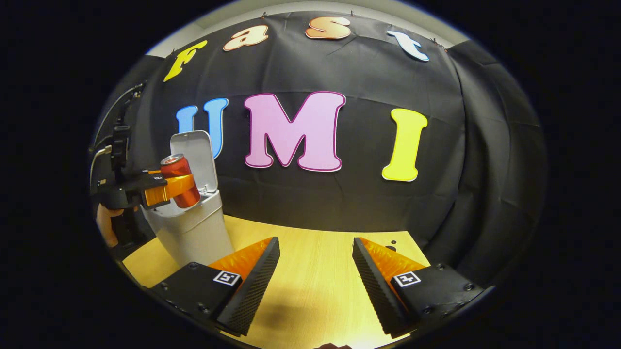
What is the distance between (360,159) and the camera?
1.741 ft

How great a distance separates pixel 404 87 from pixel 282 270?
2.917 ft

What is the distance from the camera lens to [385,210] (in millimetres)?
608

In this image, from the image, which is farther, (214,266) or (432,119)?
(432,119)

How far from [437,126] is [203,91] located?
3.427 feet

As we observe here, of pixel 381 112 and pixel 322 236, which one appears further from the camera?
pixel 322 236

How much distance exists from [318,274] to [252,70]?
893 mm

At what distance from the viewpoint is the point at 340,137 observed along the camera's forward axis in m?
0.506

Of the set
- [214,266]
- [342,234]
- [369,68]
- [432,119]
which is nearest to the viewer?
[214,266]

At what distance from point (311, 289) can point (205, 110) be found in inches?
34.05

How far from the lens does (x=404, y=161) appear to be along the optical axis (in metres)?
0.520

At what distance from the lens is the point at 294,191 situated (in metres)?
0.600

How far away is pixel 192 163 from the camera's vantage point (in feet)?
1.176

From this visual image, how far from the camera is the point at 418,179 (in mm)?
544

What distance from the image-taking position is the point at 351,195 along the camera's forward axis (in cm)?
58.8

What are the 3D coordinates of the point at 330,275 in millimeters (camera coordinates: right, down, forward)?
(60, 367, 425)

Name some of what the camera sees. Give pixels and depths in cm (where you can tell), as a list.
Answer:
- light wooden table (310, 252): 54.0 cm
- can (186, 198)
- bin (194, 232): 26.7 cm
- raised lid (194, 152): 34.6 cm

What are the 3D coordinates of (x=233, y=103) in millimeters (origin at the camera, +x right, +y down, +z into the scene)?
(-313, -340, 480)
